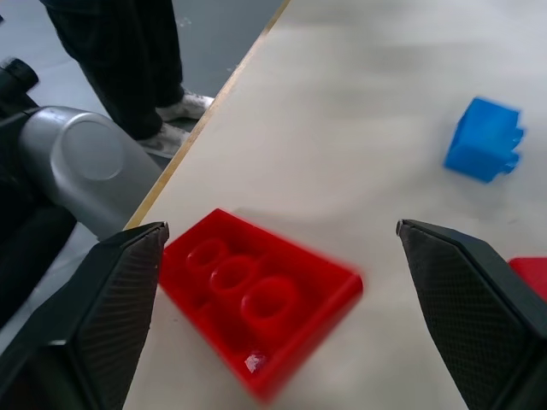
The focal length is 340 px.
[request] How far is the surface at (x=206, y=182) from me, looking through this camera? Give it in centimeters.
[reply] 14.1 cm
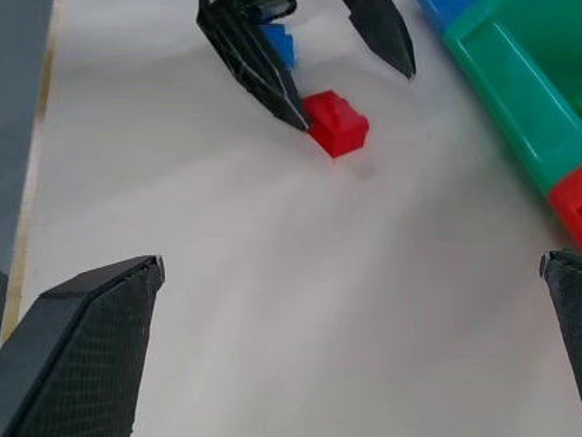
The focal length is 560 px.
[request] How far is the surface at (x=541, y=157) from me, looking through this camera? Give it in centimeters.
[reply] 22.5 cm
